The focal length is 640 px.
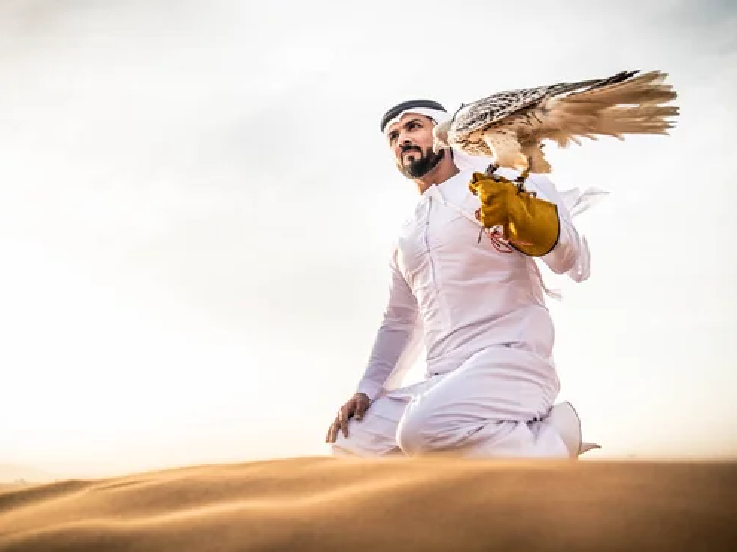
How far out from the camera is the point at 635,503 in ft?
2.49

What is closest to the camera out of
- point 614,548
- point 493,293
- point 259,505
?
point 614,548

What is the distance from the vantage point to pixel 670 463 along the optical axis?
907mm

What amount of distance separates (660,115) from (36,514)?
208 centimetres

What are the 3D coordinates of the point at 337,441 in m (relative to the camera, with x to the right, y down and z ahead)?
(-0.13, 0.70, 2.71)

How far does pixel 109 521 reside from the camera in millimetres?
906

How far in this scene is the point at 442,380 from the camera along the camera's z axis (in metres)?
2.44

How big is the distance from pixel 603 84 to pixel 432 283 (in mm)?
1102

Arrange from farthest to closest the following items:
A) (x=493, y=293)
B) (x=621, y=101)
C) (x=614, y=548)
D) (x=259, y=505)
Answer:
1. (x=493, y=293)
2. (x=621, y=101)
3. (x=259, y=505)
4. (x=614, y=548)

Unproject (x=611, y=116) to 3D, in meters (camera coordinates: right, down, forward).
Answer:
(0.84, -0.55, 2.20)

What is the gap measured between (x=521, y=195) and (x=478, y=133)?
0.35 metres

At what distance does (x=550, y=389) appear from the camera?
2.52 m

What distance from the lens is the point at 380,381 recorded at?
2990mm

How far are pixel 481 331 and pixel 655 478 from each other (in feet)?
5.75

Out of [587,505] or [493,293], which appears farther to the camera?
[493,293]

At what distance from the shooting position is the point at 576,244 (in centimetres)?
243

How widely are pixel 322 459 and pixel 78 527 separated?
0.50 m

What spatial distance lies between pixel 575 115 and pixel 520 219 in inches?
16.4

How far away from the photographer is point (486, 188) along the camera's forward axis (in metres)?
2.24

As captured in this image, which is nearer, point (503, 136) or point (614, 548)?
point (614, 548)

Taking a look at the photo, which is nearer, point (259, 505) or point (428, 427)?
point (259, 505)

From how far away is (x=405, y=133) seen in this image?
3.24 m

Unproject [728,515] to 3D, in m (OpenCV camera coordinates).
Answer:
(0.40, 0.27, 0.71)
